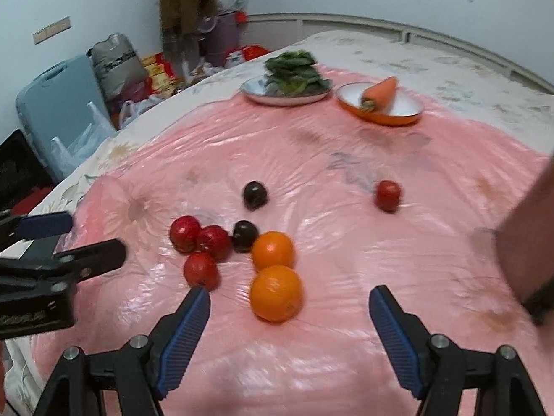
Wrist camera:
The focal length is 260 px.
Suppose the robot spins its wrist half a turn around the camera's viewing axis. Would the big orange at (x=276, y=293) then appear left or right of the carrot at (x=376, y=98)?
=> right
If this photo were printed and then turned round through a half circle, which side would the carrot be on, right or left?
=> left
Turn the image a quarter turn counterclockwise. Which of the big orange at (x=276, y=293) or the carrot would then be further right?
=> the big orange
